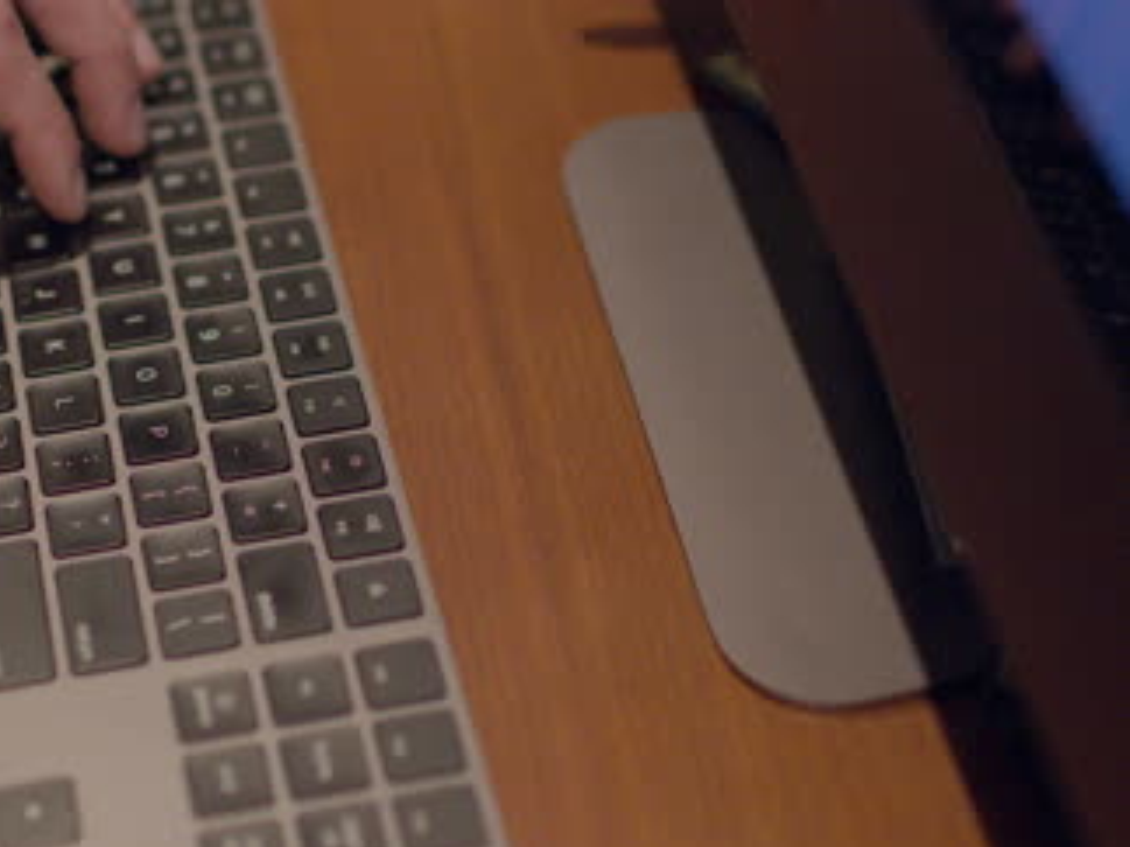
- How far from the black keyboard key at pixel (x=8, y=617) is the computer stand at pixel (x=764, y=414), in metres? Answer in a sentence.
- They're about 0.199 meters apart.
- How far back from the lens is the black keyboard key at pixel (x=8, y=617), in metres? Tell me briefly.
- Depth: 0.524 meters.
